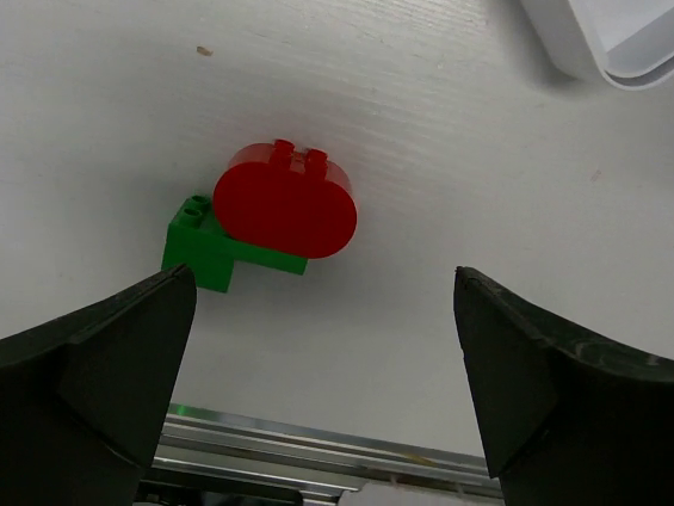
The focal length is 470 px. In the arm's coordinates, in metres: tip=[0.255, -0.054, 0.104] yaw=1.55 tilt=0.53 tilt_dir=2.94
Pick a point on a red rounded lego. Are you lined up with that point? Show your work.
Red rounded lego: at (283, 201)
Where the gripper would land: (314, 212)
Gap right in the image ~ -0.013 m
Gap up in the image ~ 0.007 m
Image right, in the arm's axes = (cos(yaw), sin(yaw)) = (cos(1.55), sin(1.55)) = (0.021, 1.000)
Image up, in the arm's axes = (-sin(yaw), cos(yaw)) = (-1.000, 0.021)
Move = gap right * image right + gap up * image up = -0.013 * (0.021, 1.000) + 0.007 * (-1.000, 0.021) = (-0.007, -0.013) m
New position = tip + move = (0.255, -0.054) + (-0.007, -0.013) = (0.248, -0.067) m
Distance to move = sqrt((-0.007)**2 + (-0.013)**2) = 0.015 m
Lined up (within 0.02 m)? 0.015 < 0.02, so yes
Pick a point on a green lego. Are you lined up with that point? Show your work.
Green lego: at (198, 242)
Where the gripper would land: (314, 212)
Gap right in the image ~ -0.052 m
Gap up in the image ~ -0.013 m
Image right, in the arm's axes = (cos(yaw), sin(yaw)) = (cos(1.55), sin(1.55)) = (0.021, 1.000)
Image up, in the arm's axes = (-sin(yaw), cos(yaw)) = (-1.000, 0.021)
Move = gap right * image right + gap up * image up = -0.052 * (0.021, 1.000) + (-0.013) * (-1.000, 0.021) = (0.012, -0.052) m
New position = tip + move = (0.255, -0.054) + (0.012, -0.052) = (0.267, -0.106) m
Distance to move = sqrt(0.012**2 + (-0.052)**2) = 0.053 m
Lined up (within 0.02 m)? 0.053 >= 0.02, so no
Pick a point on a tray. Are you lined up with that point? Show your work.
Tray: at (625, 7)
Where the gripper would land: (314, 212)
Gap right in the image ~ 0.139 m
Gap up in the image ~ 0.085 m
Image right, in the arm's axes = (cos(yaw), sin(yaw)) = (cos(1.55), sin(1.55)) = (0.021, 1.000)
Image up, in the arm's axes = (-sin(yaw), cos(yaw)) = (-1.000, 0.021)
Move = gap right * image right + gap up * image up = 0.139 * (0.021, 1.000) + 0.085 * (-1.000, 0.021) = (-0.082, 0.141) m
New position = tip + move = (0.255, -0.054) + (-0.082, 0.141) = (0.173, 0.087) m
Distance to move = sqrt((-0.082)**2 + 0.141**2) = 0.163 m
Lined up (within 0.02 m)? 0.163 >= 0.02, so no
